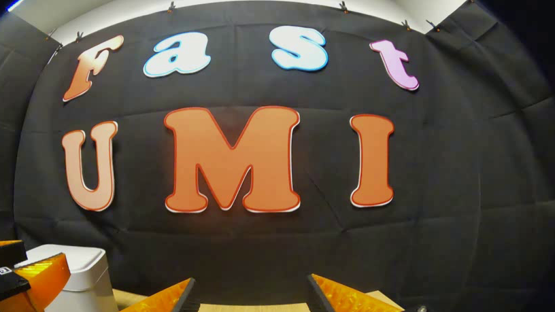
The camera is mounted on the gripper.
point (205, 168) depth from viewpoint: 55.3 cm
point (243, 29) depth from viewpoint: 65.0 cm
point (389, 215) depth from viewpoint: 61.7 cm
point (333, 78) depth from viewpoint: 65.7 cm
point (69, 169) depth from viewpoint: 48.6 cm
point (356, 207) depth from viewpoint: 60.3 cm
